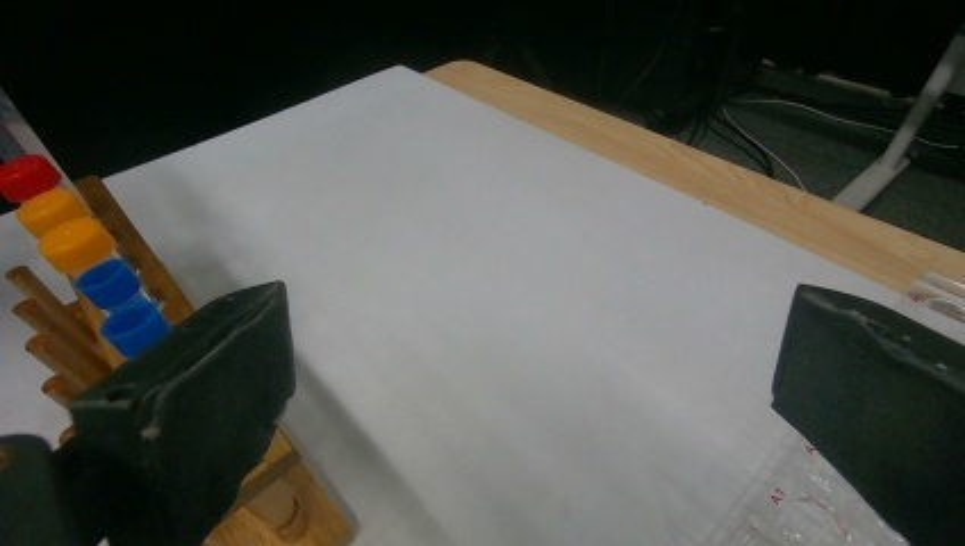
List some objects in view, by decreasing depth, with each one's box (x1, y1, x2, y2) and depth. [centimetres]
wooden test tube rack: [7, 177, 353, 546]; 18.8 cm
tube with orange cap: [39, 216, 171, 357]; 17.9 cm

